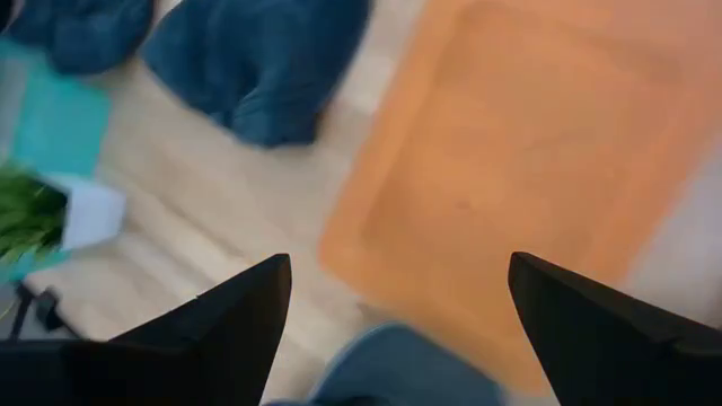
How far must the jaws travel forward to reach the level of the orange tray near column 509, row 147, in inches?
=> 7.5 inches
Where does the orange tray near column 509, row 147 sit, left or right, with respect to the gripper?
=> right
